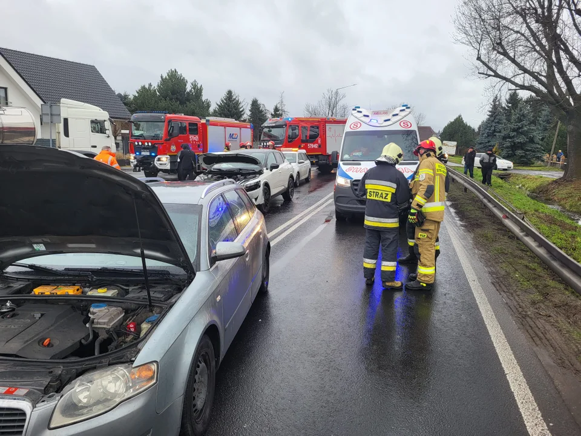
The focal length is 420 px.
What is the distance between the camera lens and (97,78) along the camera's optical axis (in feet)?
112

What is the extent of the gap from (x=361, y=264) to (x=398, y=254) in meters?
0.97

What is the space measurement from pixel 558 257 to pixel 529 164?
40.8 m

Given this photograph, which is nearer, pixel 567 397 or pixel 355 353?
pixel 567 397

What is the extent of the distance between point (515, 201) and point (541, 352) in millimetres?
10840

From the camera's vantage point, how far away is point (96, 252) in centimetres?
324

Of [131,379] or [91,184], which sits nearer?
[131,379]

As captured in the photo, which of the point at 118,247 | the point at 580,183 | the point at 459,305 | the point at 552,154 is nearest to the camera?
the point at 118,247

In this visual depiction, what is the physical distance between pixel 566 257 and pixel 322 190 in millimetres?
11035

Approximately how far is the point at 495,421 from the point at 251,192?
26.2 ft

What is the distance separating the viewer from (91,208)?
9.36 feet

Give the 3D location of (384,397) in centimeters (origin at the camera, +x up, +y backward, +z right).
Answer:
(-138, -324, 73)

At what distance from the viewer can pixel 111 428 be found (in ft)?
6.63

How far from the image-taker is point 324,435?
2.81m

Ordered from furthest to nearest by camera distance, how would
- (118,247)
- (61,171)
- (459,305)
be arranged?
(459,305), (118,247), (61,171)

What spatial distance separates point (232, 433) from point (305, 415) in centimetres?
54

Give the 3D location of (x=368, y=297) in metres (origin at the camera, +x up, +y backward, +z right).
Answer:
(-1.01, -5.32, 0.99)

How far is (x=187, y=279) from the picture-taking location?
120 inches

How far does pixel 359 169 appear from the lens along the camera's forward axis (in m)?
9.34

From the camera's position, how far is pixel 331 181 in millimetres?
20984

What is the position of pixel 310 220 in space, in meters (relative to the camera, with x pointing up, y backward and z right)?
(-0.05, -10.38, 0.49)

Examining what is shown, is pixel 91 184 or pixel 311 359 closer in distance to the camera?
pixel 91 184

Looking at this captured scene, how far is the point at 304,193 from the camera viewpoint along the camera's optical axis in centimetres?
1590
